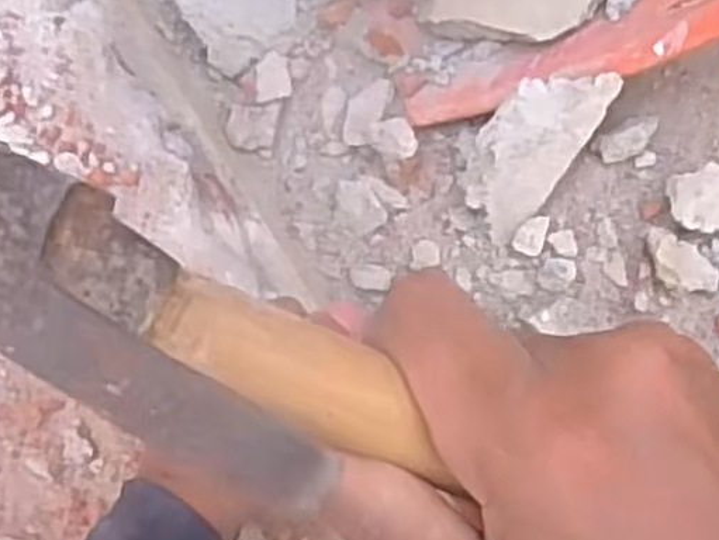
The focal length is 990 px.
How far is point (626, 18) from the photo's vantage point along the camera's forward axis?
1.991 feet

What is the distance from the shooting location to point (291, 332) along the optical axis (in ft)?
0.584

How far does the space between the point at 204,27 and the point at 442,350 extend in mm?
522

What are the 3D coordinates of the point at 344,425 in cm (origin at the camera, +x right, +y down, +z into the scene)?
(-0.3, 2.9, 18.4)

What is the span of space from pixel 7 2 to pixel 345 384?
0.436 m

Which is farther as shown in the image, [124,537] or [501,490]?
[124,537]

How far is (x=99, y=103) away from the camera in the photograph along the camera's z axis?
1.749ft

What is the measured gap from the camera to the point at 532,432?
177 millimetres

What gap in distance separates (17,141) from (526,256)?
298 millimetres

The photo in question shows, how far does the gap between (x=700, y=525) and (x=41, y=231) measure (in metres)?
0.132

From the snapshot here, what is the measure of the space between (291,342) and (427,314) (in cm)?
3.0

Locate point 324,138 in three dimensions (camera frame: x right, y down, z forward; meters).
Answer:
(-0.021, -0.084, 0.663)

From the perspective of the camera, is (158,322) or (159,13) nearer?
(158,322)

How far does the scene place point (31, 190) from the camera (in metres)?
0.132

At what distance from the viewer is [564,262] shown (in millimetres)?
618

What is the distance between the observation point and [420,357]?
7.49 inches

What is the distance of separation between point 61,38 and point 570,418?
43.4cm

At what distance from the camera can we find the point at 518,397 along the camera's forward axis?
0.595 feet

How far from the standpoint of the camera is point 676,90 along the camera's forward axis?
63.3 centimetres

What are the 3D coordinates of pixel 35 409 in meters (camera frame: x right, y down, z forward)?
(-0.162, 0.072, 0.516)

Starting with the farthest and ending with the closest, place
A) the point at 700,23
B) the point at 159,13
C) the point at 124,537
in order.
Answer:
1. the point at 159,13
2. the point at 700,23
3. the point at 124,537

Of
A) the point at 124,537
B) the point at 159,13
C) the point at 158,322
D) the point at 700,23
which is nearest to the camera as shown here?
the point at 158,322

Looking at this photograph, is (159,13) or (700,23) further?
(159,13)
